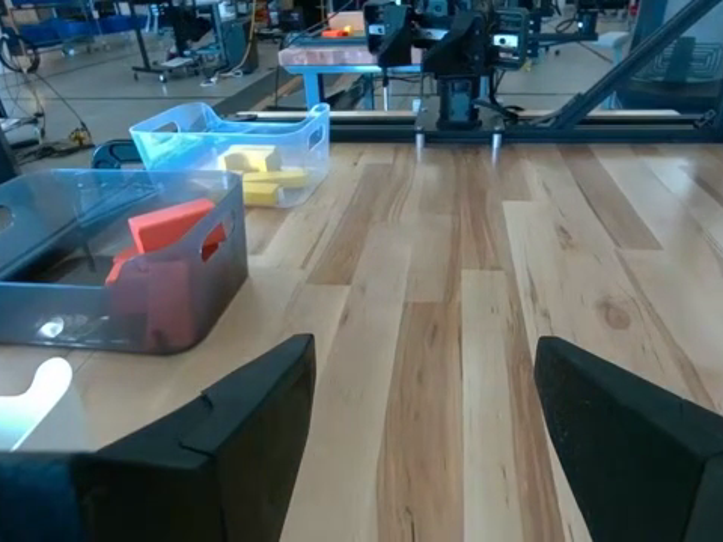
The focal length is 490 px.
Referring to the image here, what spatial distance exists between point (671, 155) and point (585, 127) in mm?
119

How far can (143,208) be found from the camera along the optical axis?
16.75 inches

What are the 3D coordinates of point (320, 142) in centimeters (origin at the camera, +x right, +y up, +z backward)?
(-4.6, 14.6, -55.7)

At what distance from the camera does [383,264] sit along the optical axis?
16.36 inches

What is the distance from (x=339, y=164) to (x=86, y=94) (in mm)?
4942

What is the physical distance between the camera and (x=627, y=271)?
14.98 inches

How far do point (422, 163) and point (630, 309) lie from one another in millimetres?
344

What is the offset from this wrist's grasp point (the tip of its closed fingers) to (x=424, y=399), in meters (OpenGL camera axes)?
(0.020, -0.054, -0.171)

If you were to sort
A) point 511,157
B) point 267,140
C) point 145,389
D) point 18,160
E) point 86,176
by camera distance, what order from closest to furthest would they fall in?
point 145,389, point 86,176, point 267,140, point 511,157, point 18,160

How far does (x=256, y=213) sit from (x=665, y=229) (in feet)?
1.314

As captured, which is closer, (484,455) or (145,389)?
(484,455)

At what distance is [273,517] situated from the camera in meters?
0.078

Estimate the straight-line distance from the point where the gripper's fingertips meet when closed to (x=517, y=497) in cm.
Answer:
15.4

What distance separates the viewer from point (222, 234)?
0.360 metres

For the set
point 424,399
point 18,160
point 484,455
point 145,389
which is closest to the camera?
point 484,455

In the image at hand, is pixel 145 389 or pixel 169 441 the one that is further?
pixel 145 389

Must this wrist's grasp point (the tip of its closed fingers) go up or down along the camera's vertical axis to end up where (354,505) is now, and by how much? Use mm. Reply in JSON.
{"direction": "down", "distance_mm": 90}

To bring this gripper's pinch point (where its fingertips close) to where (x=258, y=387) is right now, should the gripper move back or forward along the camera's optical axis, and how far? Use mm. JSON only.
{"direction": "back", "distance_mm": 30}

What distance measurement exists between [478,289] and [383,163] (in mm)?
302

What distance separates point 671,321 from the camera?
1.059ft

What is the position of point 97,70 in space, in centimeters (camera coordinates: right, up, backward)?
(-276.6, 211.0, -526.6)

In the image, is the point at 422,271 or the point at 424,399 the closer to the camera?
the point at 424,399

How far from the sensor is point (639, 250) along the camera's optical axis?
40.7 cm

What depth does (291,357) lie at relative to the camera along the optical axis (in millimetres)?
92

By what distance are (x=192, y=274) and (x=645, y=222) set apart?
1.326 ft

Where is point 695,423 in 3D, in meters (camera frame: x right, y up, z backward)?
(0.047, -0.021, -0.065)

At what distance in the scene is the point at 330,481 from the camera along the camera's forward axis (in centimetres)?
24.0
